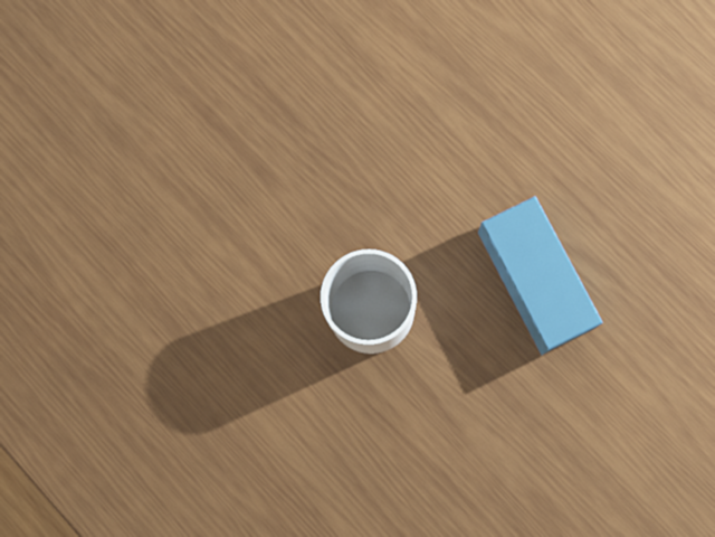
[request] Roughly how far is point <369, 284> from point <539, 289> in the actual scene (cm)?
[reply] 9.6 centimetres
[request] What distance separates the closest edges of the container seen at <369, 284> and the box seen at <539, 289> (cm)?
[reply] 5.0 centimetres
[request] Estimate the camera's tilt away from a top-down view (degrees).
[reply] 10 deg
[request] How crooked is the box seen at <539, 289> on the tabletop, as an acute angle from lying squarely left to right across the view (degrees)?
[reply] 64 deg
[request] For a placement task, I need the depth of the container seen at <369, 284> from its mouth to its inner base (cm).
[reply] 4.9 centimetres
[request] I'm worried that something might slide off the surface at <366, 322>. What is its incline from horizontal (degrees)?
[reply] 0 deg
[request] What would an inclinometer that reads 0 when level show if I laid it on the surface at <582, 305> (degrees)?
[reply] 0 deg
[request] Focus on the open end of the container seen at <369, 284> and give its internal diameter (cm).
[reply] 4.6 centimetres
